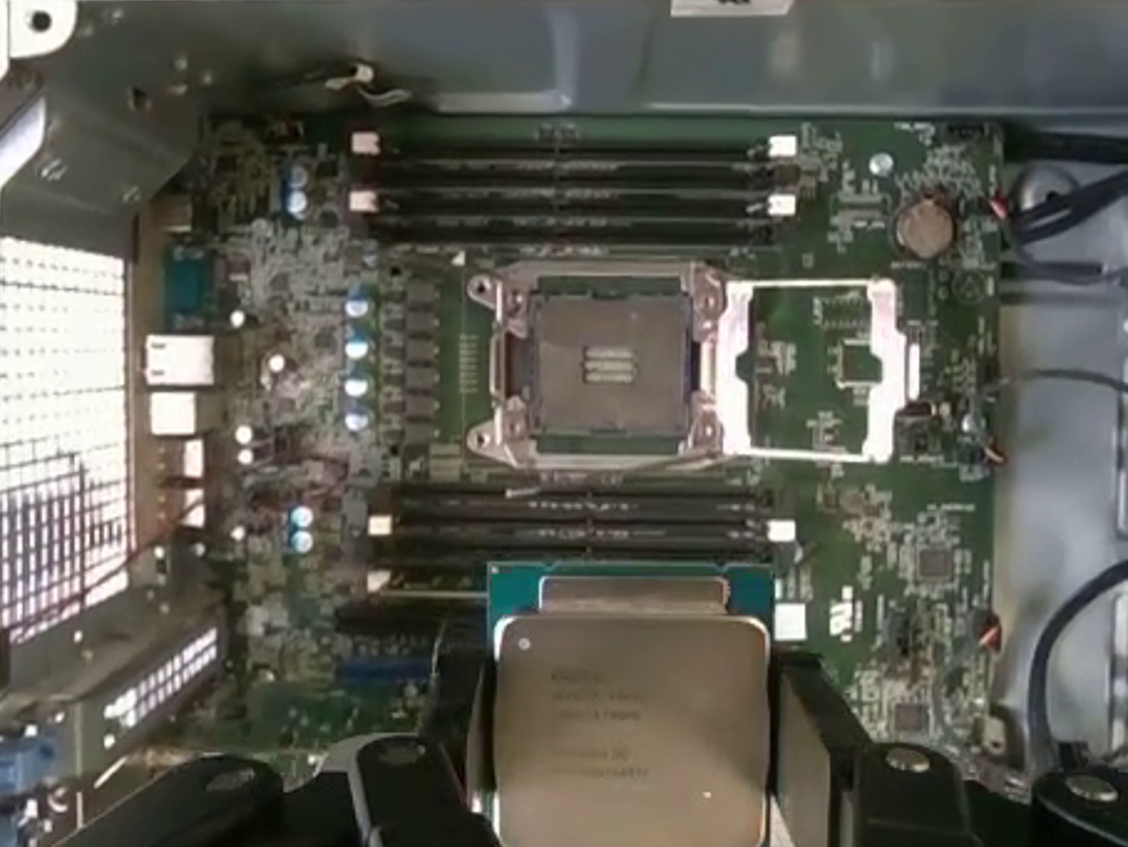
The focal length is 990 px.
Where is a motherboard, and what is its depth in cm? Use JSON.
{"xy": [647, 344], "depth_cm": 35.9}
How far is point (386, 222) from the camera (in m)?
0.358
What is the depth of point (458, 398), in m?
0.364
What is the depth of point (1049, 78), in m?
0.312
